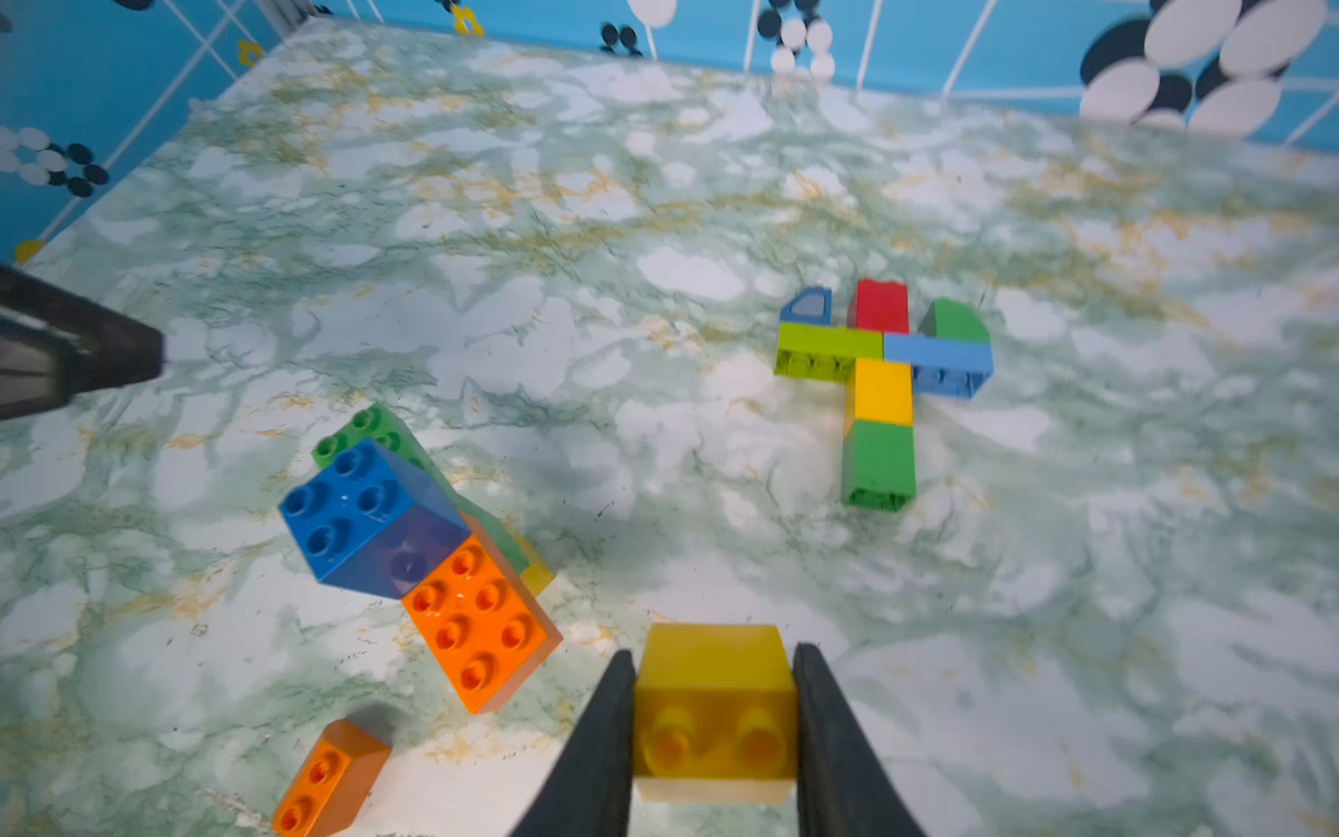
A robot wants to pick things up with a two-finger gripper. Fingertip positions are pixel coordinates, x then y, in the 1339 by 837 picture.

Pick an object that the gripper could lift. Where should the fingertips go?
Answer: [[311, 661], [515, 469]]

